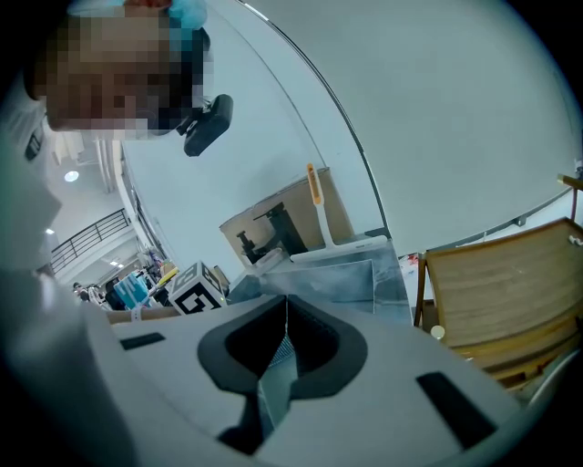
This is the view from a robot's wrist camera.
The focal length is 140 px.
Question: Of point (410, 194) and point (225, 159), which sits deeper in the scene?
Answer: Point (225, 159)

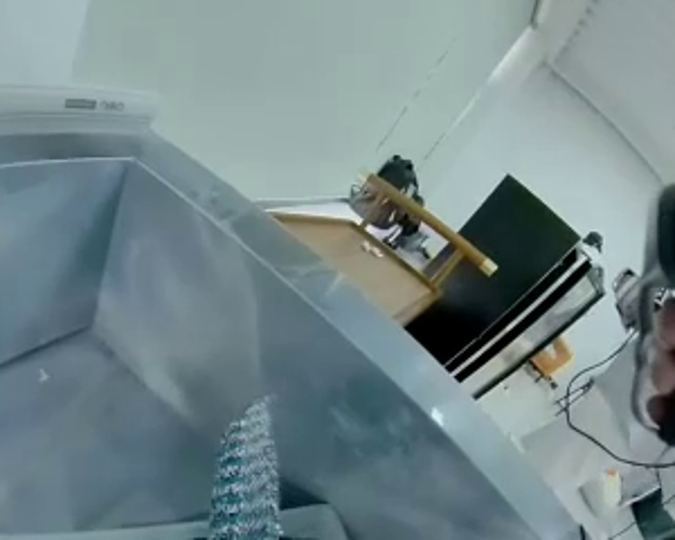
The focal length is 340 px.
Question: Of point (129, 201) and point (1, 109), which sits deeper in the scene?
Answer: Point (129, 201)

